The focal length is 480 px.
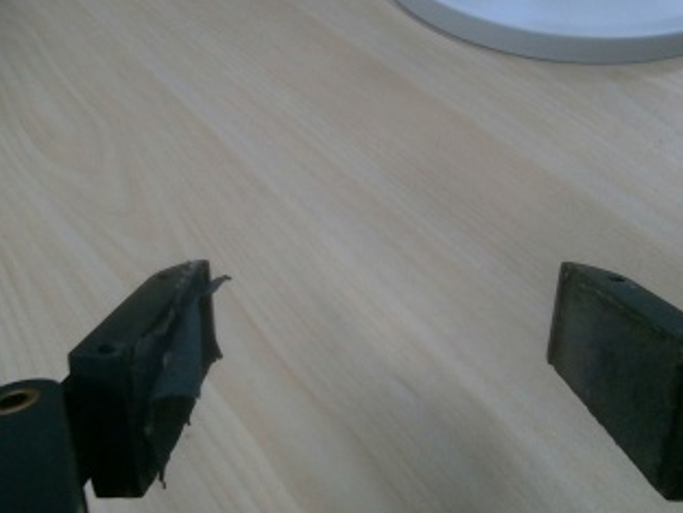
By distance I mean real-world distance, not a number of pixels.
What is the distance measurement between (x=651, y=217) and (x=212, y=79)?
18.9cm

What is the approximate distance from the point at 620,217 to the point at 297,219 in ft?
0.377

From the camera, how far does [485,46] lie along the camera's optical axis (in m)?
0.217

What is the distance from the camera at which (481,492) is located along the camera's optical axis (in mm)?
128

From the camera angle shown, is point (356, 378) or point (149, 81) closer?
point (356, 378)

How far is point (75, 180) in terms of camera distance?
194mm

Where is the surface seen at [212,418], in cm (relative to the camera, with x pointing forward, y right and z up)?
(14.2, -3.9, -4.9)

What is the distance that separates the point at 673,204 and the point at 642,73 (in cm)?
6.9

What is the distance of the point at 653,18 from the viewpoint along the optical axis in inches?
7.99

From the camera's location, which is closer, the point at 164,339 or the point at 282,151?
the point at 164,339

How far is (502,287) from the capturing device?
15.7 cm

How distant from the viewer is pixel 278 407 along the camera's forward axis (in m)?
0.143

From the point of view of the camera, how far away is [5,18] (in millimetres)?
257

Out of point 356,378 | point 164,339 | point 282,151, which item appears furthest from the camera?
point 282,151

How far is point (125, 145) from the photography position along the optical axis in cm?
20.2

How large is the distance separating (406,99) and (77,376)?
17.5cm

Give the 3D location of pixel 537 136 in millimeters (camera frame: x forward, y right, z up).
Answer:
(188, 78, 48)
